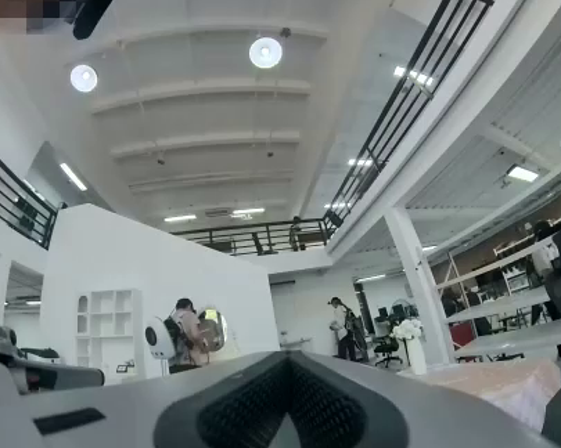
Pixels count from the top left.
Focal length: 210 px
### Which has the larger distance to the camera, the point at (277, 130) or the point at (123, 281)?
the point at (277, 130)

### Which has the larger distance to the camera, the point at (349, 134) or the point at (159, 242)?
the point at (349, 134)

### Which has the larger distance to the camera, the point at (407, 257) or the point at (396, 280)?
the point at (396, 280)

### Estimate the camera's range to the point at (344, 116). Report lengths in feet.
~13.9 feet

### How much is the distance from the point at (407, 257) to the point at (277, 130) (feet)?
~15.3 feet

